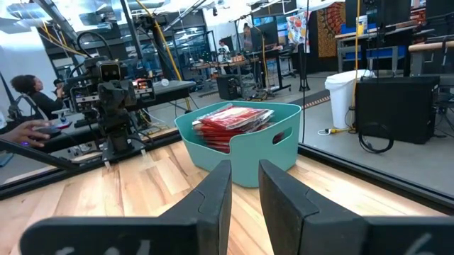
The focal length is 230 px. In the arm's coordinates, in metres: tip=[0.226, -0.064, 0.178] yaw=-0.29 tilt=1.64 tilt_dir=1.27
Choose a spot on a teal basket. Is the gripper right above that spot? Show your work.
Teal basket: pixel (252, 148)
Where the gripper would land: below the image
Gap right in the image ≈ 0.017 m
Gap up in the image ≈ 0.265 m
Image right, in the arm's axes = (cos(yaw), sin(yaw)) = (cos(-0.29), sin(-0.29)) = (0.958, -0.286)
Image up, in the arm's axes = (-sin(yaw), cos(yaw)) = (0.286, 0.958)
Move = gap right × image right + gap up × image up = 0.017 × (0.958, -0.286) + 0.265 × (0.286, 0.958) = (0.092, 0.249) m
Target = tip + move = (0.226, -0.064) + (0.092, 0.249) = (0.318, 0.185) m
Distance to move = √(0.092² + 0.249²) = 0.265 m
Lined up (within 0.02 m)? 0.265 ≥ 0.02, so no
